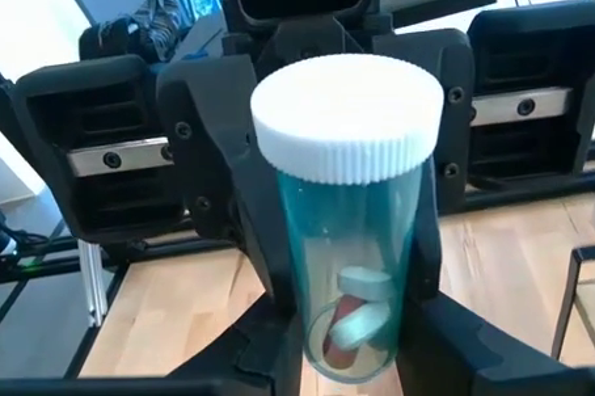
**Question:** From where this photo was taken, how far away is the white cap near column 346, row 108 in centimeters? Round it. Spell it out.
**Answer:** six centimetres

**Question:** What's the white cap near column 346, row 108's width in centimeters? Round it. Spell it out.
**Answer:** three centimetres

